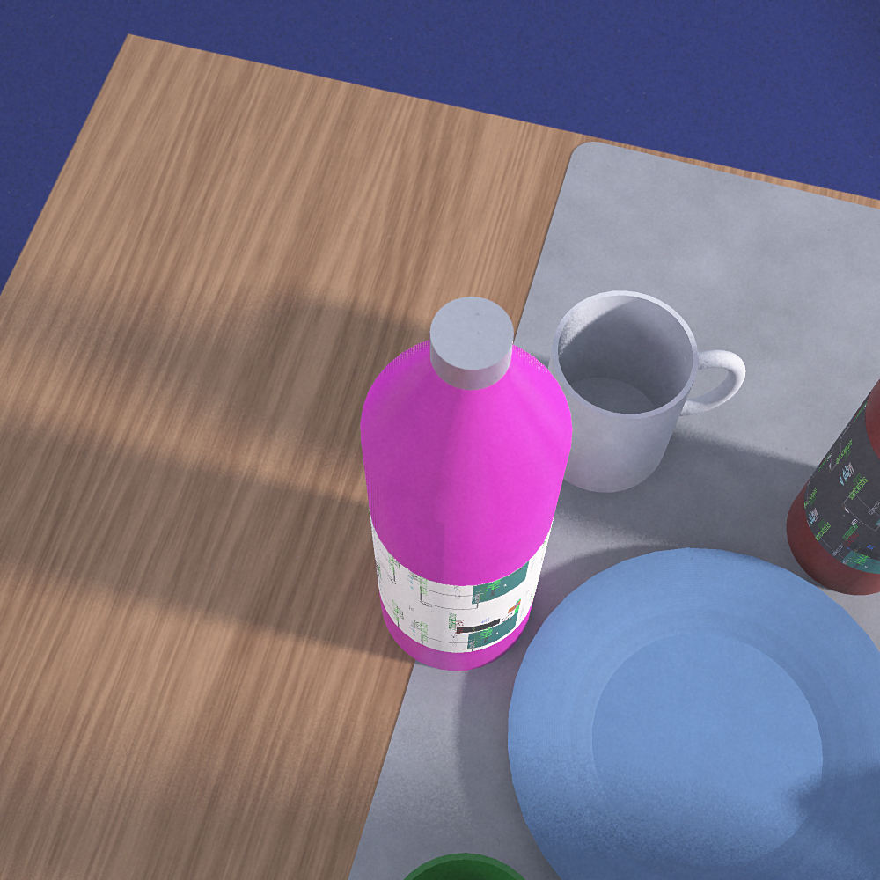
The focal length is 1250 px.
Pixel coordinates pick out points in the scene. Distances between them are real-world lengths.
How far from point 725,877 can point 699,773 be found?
5.5 cm

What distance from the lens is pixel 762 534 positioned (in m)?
0.748

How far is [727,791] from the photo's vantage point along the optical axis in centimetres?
68.2

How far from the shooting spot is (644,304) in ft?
2.303

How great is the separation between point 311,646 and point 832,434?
0.345 meters

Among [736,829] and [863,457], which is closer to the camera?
[863,457]

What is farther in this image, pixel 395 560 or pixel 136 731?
pixel 136 731

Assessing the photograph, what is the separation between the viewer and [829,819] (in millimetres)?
672

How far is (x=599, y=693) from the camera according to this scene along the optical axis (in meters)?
0.703

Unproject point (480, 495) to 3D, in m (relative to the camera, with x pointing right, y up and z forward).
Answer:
(0.016, -0.022, 0.492)

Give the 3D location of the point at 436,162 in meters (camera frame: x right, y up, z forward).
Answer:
(-0.003, 0.191, 0.862)

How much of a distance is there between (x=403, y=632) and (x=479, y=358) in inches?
10.80

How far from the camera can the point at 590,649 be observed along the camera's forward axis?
0.708 m

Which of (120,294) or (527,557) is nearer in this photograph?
(527,557)

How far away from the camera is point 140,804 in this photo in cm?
68.1

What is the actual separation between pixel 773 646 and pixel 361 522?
249 millimetres

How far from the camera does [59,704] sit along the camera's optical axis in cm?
70.4
